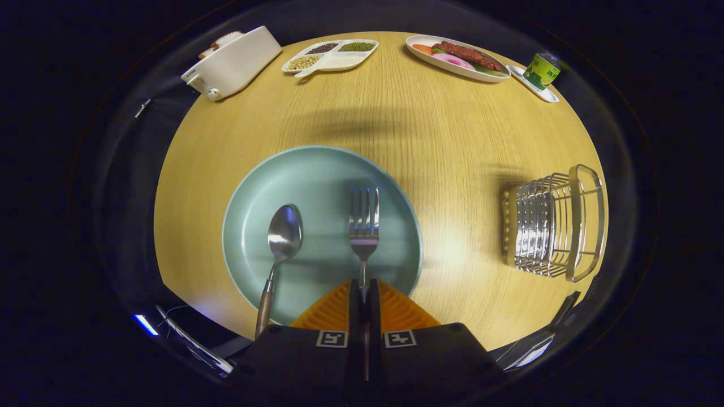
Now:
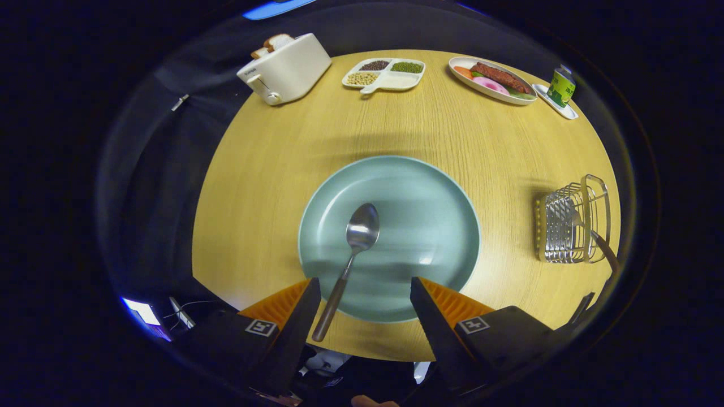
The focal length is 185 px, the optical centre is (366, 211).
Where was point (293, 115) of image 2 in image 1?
[231, 108]
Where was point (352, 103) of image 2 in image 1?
[287, 90]
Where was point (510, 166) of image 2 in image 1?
[471, 151]
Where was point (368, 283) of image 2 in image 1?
[300, 294]
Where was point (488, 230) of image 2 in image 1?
[439, 230]
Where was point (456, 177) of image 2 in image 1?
[397, 167]
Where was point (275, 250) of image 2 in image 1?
[214, 257]
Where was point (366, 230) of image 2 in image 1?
[283, 239]
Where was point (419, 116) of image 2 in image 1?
[358, 95]
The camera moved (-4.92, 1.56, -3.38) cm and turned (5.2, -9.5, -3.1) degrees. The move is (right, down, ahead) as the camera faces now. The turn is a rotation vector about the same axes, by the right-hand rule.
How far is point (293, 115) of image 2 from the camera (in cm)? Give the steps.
In image 1: (231, 108)
Lens distortion: too large to triangulate
Estimated depth ≈ 31.4 cm
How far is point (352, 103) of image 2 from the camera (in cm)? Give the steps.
In image 1: (287, 90)
Lens distortion: too large to triangulate
Estimated depth ≈ 28.2 cm
